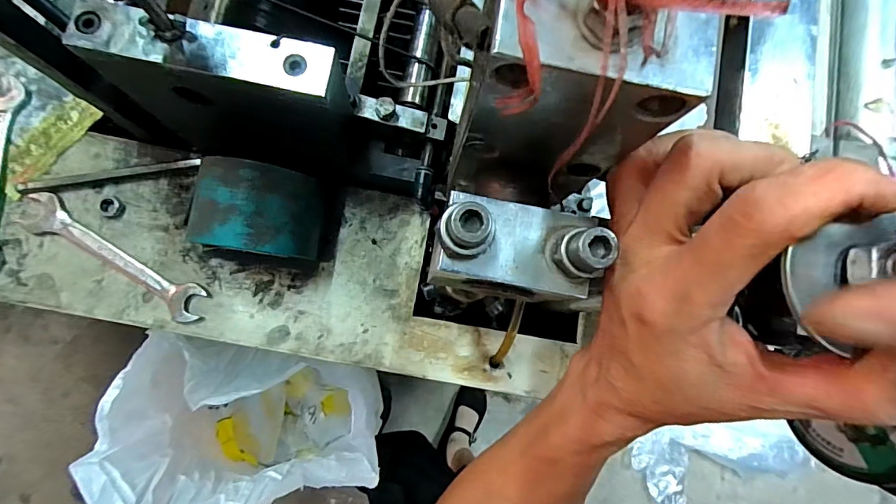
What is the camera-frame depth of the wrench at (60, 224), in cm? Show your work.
Opposite edges: (24, 208), (202, 317)
Physical size parallel to the image plane ≈ 17.8 cm
Size in pixels = √((202 − 24)² + (317 − 208)²) = 209 px
Focal length ≈ 440 px
Depth = focal length × physical size ÷ size in pixels = 440 × 17.8 ÷ 209 = 37.5 cm
